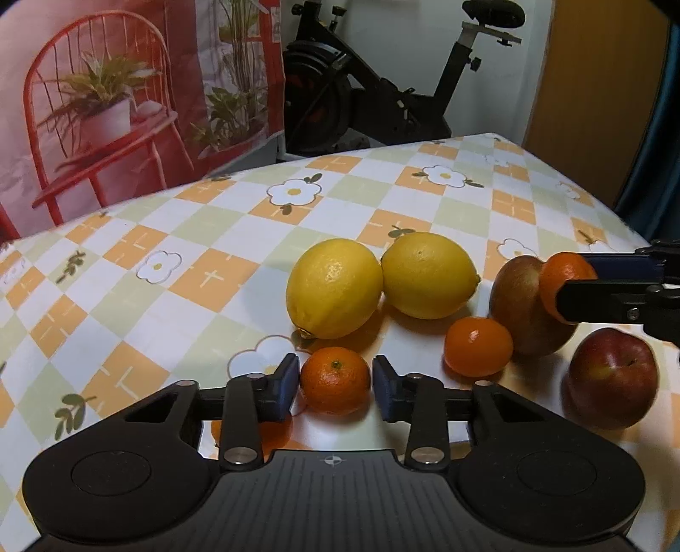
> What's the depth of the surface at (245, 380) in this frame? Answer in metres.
~0.103 m
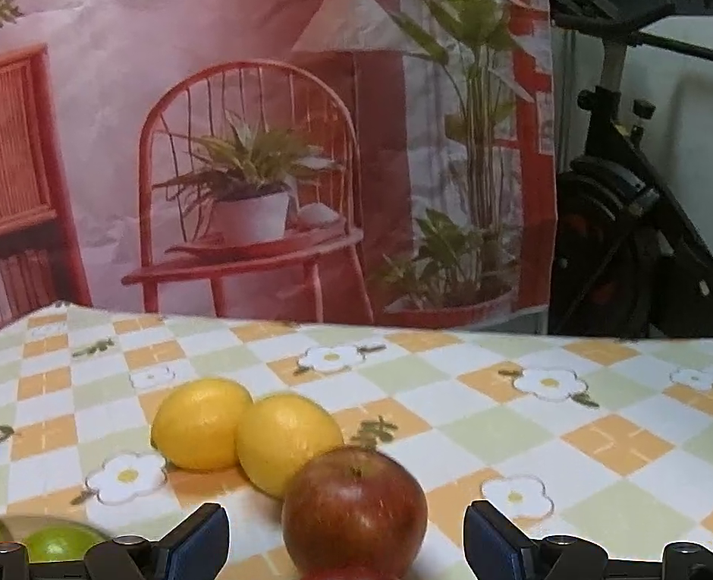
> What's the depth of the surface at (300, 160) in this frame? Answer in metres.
~1.036 m
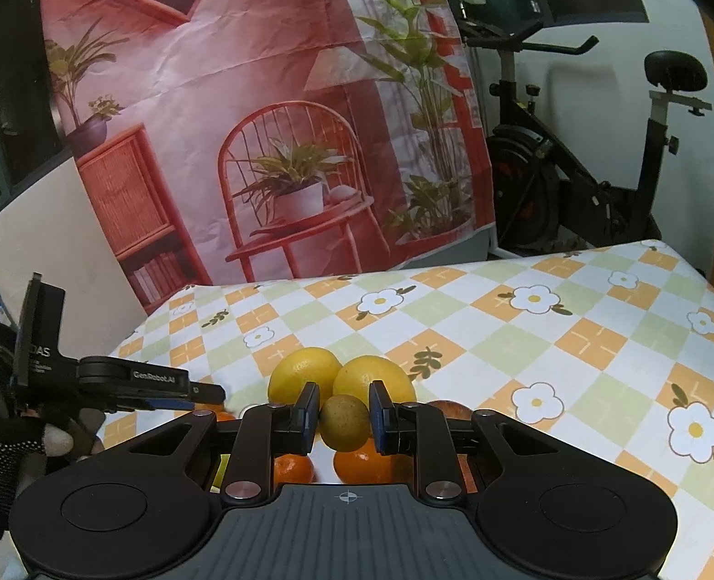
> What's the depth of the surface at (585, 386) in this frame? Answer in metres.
~0.216 m
